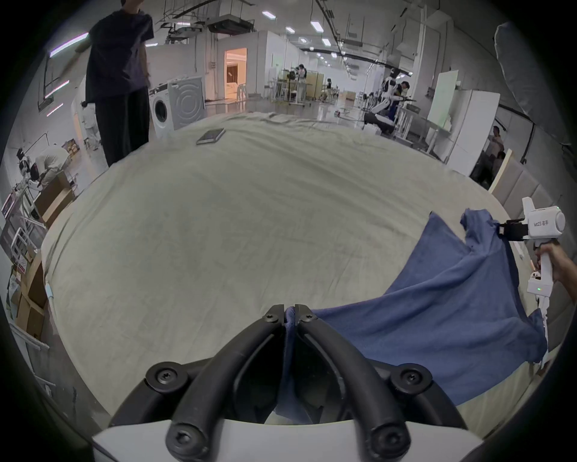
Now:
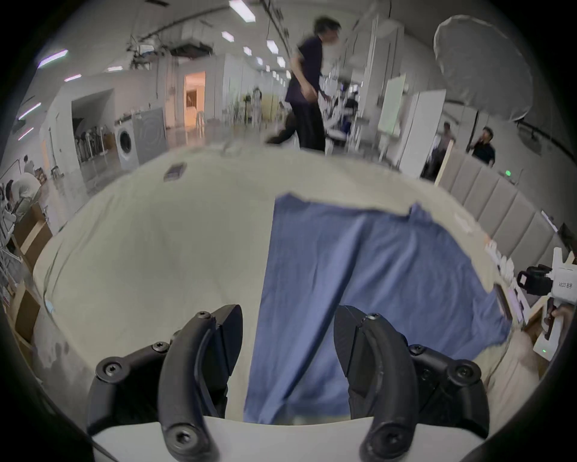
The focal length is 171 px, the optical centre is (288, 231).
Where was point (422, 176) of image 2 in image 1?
[471, 178]
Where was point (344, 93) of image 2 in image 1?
[394, 80]
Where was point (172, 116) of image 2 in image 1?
[211, 89]
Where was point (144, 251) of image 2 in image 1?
[155, 235]
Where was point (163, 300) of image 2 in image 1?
[172, 318]
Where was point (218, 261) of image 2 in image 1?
[261, 265]
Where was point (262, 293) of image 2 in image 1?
hidden
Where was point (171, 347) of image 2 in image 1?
on the gripper
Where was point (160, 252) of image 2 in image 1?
[176, 239]
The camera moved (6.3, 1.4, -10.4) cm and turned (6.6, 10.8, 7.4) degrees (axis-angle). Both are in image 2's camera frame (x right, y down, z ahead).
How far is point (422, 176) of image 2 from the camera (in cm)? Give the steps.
Match in image 1: (471, 178)
Lens distortion: too large to triangulate
Depth by eye ≈ 222.2 cm
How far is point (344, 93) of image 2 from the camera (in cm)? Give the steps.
Match in image 1: (394, 80)
Lens distortion: too large to triangulate
Depth by eye ≈ 283.3 cm
